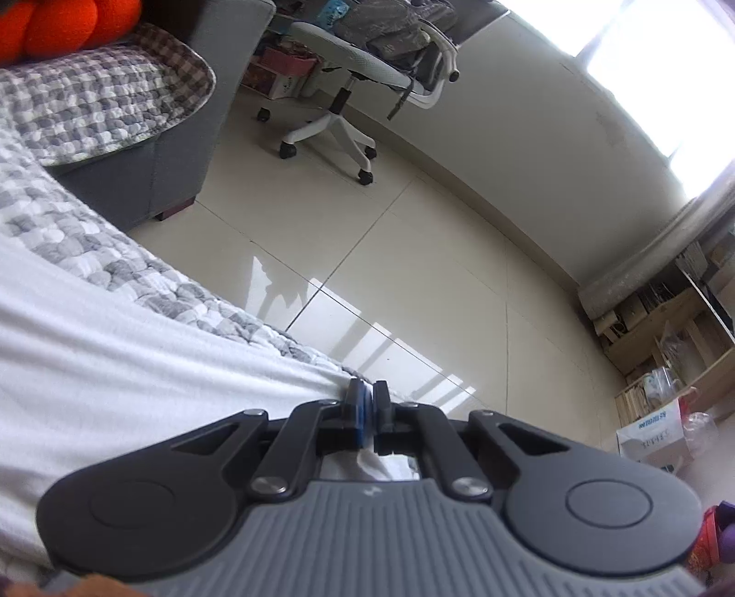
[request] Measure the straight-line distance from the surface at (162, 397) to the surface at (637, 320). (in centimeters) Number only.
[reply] 205.5
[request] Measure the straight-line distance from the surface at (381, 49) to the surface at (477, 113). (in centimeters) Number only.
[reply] 78.1
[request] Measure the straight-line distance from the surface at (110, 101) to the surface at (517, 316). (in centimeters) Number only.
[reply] 135.3
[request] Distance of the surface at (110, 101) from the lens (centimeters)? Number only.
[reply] 27.1
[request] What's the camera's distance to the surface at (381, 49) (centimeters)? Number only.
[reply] 93.2
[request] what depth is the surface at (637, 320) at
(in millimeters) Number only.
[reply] 1450
